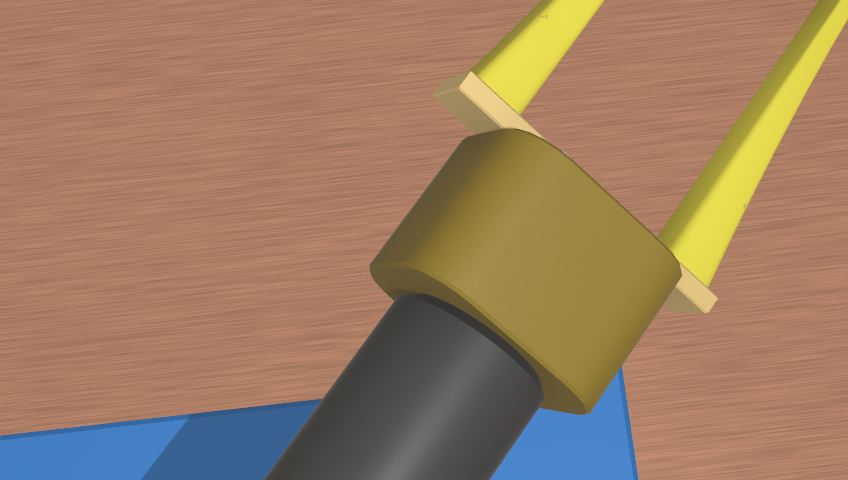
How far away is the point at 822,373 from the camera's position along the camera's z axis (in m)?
1.377

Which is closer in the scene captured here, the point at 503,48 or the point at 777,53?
the point at 503,48

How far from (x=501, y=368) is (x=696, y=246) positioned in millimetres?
73

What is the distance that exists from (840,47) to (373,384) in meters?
1.197

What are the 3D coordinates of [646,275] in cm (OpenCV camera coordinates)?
(5.5, 0.9, 36.8)

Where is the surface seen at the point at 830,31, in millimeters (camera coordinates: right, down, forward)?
(114, -59, 415)

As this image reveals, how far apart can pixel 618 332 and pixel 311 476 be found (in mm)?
83

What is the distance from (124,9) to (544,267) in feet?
3.862

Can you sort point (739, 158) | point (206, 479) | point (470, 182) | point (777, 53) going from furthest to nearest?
point (777, 53)
point (206, 479)
point (739, 158)
point (470, 182)

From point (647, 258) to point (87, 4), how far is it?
46.77 inches

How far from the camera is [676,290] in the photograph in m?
0.393

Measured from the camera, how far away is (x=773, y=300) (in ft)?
4.571

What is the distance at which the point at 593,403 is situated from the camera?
0.366 meters

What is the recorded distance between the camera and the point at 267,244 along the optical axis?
55.39 inches

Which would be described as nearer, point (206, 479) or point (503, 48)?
point (503, 48)

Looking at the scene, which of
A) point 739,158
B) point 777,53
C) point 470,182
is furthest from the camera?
point 777,53

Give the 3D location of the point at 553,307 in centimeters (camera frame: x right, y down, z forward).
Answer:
(3.1, 1.6, 35.7)

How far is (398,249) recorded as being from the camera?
0.370 m

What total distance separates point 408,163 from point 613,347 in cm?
106.8

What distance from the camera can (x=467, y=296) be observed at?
0.349 meters

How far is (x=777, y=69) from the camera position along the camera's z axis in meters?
0.418

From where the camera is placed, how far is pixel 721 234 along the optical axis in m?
0.398

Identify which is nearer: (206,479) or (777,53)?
(206,479)
